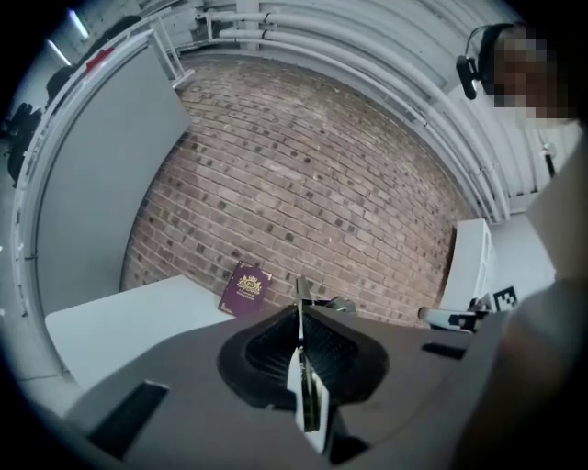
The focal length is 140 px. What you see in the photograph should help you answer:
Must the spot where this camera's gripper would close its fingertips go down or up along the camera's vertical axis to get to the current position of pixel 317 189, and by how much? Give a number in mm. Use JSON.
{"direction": "up", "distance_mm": 287}

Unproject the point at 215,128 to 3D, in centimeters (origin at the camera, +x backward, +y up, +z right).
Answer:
(-61.9, 62.6, -46.8)

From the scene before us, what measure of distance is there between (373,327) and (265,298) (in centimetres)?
64.1

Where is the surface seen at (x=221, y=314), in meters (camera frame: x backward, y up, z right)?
(-0.457, -0.309, -0.287)

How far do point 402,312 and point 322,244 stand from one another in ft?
2.561

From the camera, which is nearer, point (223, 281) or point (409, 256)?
point (223, 281)

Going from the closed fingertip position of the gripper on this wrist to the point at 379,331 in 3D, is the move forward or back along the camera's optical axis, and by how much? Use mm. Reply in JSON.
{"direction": "back", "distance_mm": 55}

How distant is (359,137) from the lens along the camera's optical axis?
74.3 cm

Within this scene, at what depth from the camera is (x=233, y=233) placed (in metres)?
0.613

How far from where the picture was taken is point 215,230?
0.601 m

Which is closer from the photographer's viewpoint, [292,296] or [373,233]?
[292,296]

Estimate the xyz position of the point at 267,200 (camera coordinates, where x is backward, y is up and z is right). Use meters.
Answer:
(-0.643, 0.166, -0.134)

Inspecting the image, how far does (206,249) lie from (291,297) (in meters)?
0.473

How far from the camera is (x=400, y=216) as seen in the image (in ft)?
2.465

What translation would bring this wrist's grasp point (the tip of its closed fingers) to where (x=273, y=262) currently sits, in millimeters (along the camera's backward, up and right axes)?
(-523, -73, -113)

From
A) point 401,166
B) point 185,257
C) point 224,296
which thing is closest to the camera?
point 224,296

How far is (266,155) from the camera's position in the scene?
653mm

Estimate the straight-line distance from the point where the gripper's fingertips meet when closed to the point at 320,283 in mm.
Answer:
593

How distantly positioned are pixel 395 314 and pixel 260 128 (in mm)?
1420

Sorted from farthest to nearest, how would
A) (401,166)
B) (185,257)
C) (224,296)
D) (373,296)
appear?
1. (401,166)
2. (373,296)
3. (185,257)
4. (224,296)

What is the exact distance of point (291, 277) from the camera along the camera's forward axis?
642 millimetres

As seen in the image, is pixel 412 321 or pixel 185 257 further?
pixel 412 321

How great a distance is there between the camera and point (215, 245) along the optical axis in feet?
1.961

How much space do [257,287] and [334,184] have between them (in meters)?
0.629

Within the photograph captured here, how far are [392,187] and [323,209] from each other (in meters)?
0.516

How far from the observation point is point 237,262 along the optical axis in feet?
1.997

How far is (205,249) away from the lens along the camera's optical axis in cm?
58.9
